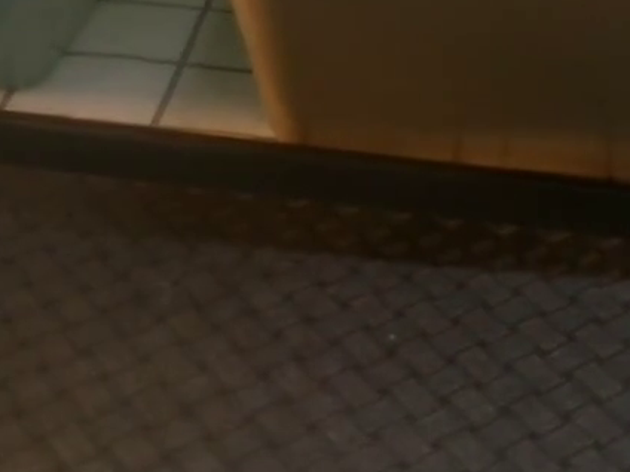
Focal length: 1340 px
The spot at pixel (590, 100) appears at a camera distance of 386 mm.
The spot at pixel (78, 235) lies at a distance from the spot at pixel (30, 358) of about 50 mm.
The camera is separated from the spot at pixel (30, 358) by 351 mm.
In this image, the depth of the spot at pixel (505, 354) is roughly 350 mm.
Seen from the camera, the spot at pixel (78, 235) lies at a depth of 390 mm.
The spot at pixel (505, 354) and the spot at pixel (547, 119) are 82 mm apart.
From the lens, the spot at pixel (627, 21) is about 357 mm away.
